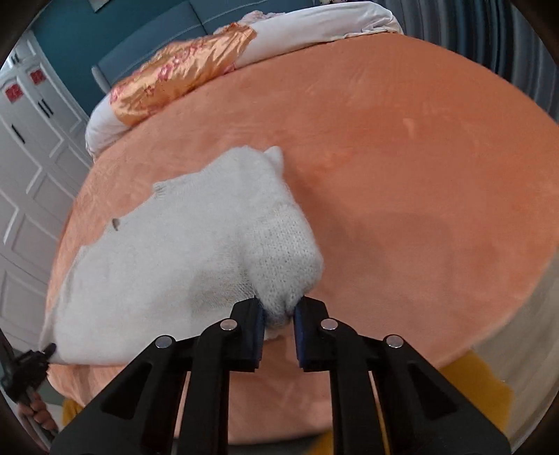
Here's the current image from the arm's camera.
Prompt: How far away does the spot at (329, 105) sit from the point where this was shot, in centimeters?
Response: 32.7 centimeters.

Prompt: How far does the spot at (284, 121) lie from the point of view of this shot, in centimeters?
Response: 33.5 centimeters.

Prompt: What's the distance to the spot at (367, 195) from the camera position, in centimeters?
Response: 21.0 centimeters.

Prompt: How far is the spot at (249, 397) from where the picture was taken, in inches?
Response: 5.6 inches.

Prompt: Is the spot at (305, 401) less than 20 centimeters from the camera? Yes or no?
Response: Yes.

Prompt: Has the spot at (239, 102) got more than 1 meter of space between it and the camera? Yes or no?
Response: No.

